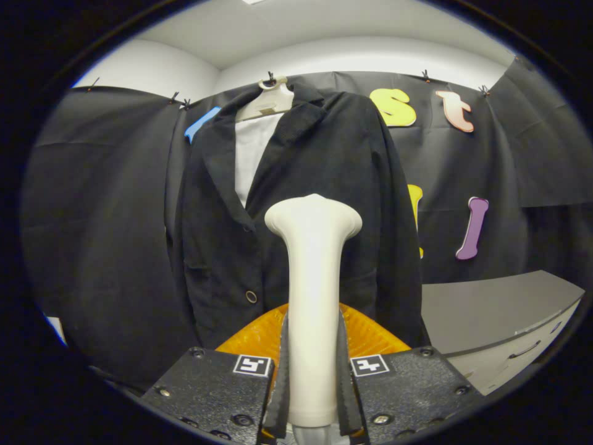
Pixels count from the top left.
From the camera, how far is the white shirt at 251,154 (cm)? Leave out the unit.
31.6
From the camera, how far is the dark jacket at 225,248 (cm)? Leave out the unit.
30.0
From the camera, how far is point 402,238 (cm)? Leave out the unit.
26.5
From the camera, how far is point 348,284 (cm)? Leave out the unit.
24.4
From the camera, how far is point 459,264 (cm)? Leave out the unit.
58.3
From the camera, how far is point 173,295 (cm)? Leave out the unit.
79.4
